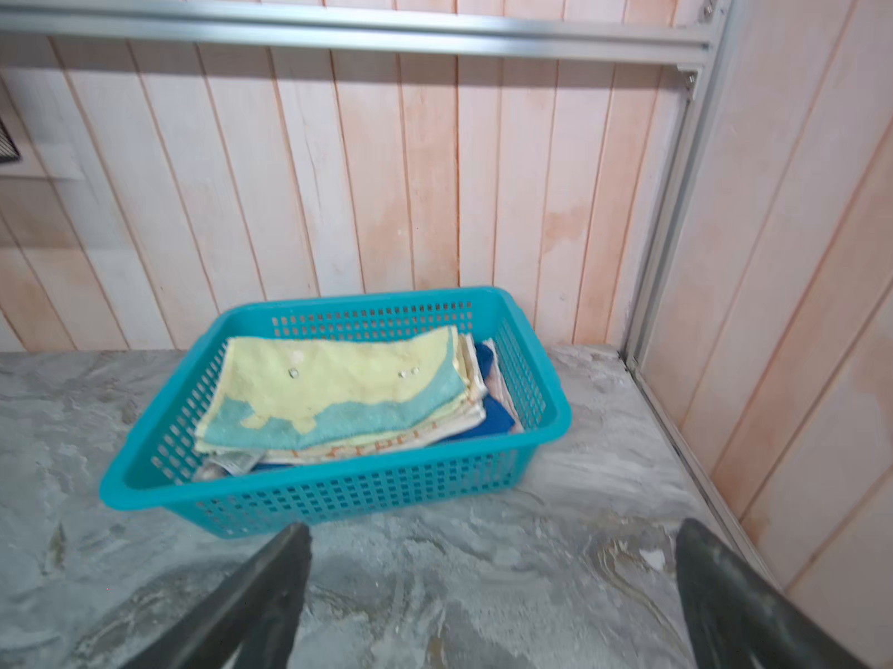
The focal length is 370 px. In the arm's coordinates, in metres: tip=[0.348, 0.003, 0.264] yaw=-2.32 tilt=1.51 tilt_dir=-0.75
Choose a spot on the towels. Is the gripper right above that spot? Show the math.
Towels: at (340, 393)
Spot straight below the gripper: below the picture
Offset right in the picture ~ -0.153 m
Offset up in the picture ~ 0.255 m
Picture right, in the arm's axes = (cos(yaw), sin(yaw)) = (cos(-2.32), sin(-2.32)) = (-0.681, -0.732)
Picture up, in the arm's axes = (-sin(yaw), cos(yaw)) = (0.732, -0.681)
Move = offset right * picture right + offset up * picture up = -0.153 * (-0.681, -0.732) + 0.255 * (0.732, -0.681) = (0.291, -0.062) m
Target = tip + move = (0.348, 0.003) + (0.291, -0.062) = (0.639, -0.059) m
Distance to move = sqrt(0.291**2 + (-0.062)**2) = 0.298 m
Lined up (within 0.02 m)? 0.298 >= 0.02, so no
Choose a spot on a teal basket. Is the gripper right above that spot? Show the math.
Teal basket: at (353, 304)
Spot straight below the gripper: below the picture
Offset right in the picture ~ -0.168 m
Offset up in the picture ~ 0.370 m
Picture right, in the arm's axes = (cos(yaw), sin(yaw)) = (cos(-2.32), sin(-2.32)) = (-0.681, -0.732)
Picture up, in the arm's axes = (-sin(yaw), cos(yaw)) = (0.732, -0.681)
Move = offset right * picture right + offset up * picture up = -0.168 * (-0.681, -0.732) + 0.370 * (0.732, -0.681) = (0.385, -0.129) m
Target = tip + move = (0.348, 0.003) + (0.385, -0.129) = (0.733, -0.126) m
Distance to move = sqrt(0.385**2 + (-0.129)**2) = 0.406 m
Lined up (within 0.02 m)? 0.406 >= 0.02, so no
